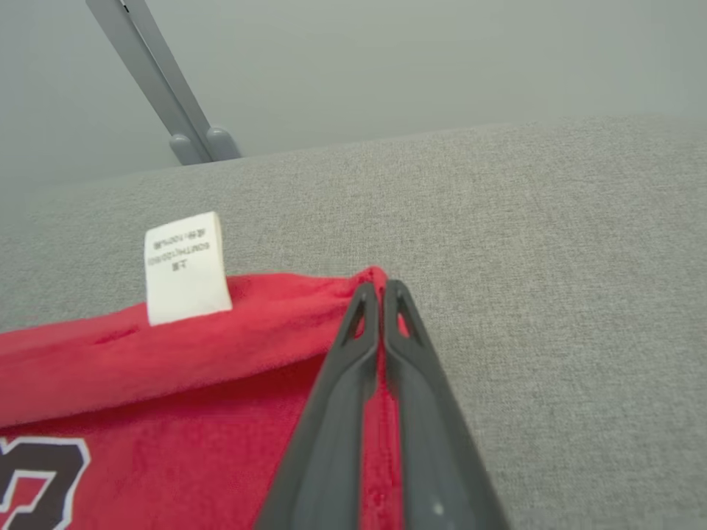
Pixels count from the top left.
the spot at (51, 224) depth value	28 centimetres
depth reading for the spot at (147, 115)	60 centimetres
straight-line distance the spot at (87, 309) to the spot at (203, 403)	11 centimetres
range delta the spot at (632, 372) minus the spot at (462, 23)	-33 centimetres
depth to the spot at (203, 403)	15 centimetres
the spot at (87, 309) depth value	21 centimetres
